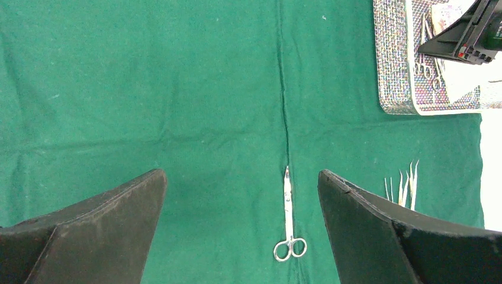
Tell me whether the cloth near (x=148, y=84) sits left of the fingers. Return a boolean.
true

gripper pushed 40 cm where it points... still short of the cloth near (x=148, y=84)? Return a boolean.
false

